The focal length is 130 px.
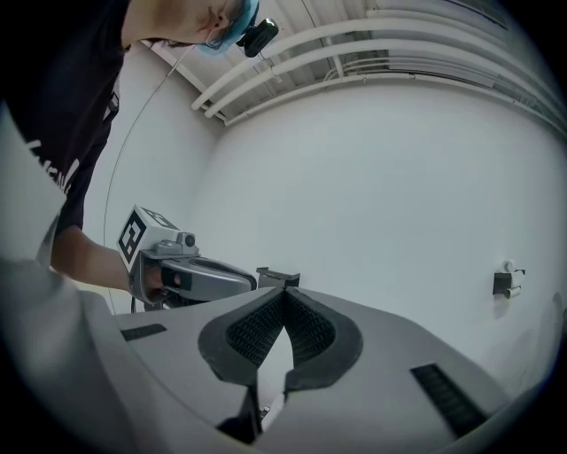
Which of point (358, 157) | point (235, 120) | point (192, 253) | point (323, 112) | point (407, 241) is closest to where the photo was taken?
point (192, 253)

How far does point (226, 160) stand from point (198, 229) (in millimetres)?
710

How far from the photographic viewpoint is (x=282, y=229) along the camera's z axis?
712mm

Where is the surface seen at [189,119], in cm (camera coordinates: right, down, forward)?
(-105.4, -114.0, 108.5)

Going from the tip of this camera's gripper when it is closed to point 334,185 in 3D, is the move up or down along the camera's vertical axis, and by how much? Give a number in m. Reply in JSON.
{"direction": "up", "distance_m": 0.235}

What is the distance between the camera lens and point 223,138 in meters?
1.390

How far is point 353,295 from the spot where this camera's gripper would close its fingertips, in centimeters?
53.5

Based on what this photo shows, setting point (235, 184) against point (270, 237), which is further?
point (235, 184)

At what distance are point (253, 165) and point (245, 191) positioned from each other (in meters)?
0.228

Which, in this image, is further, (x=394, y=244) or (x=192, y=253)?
(x=394, y=244)

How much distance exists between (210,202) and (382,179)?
1.263 metres

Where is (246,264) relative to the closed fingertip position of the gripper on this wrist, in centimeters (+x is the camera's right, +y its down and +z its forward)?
(-21.1, 20.0, 64.6)

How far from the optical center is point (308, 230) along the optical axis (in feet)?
2.109

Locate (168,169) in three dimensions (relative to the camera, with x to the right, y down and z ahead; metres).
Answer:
(-1.109, -0.500, 1.009)

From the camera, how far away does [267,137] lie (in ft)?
3.277

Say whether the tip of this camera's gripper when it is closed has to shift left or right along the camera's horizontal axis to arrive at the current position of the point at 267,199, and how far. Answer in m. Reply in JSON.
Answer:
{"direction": "left", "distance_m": 0.096}

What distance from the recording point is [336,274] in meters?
0.532

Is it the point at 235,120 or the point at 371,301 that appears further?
the point at 235,120

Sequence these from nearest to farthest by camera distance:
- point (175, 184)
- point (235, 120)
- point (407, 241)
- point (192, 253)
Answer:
point (192, 253) → point (407, 241) → point (175, 184) → point (235, 120)

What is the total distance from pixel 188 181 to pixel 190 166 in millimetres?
169

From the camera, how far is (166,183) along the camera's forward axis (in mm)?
1002

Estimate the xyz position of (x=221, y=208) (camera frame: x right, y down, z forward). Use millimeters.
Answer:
(-489, -101, 1000)

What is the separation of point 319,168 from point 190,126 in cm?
151.1

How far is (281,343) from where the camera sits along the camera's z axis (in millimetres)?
528

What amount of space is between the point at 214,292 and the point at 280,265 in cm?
57.4

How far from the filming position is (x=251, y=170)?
3.167 feet

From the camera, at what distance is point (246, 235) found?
811 mm
